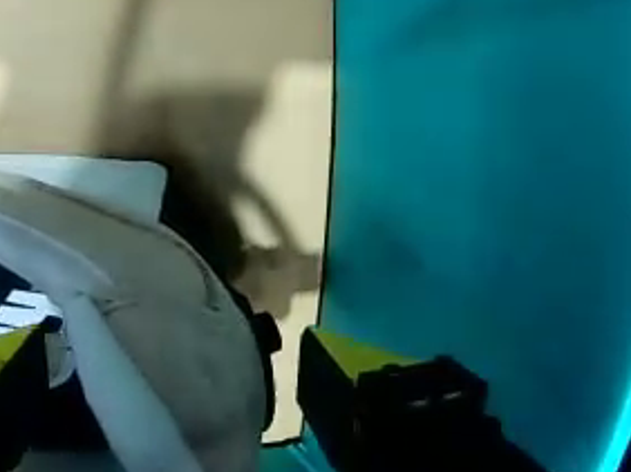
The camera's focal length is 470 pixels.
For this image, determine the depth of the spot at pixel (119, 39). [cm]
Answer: 14.5
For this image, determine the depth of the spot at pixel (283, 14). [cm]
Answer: 16.8
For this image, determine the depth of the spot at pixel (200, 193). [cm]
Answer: 16.6
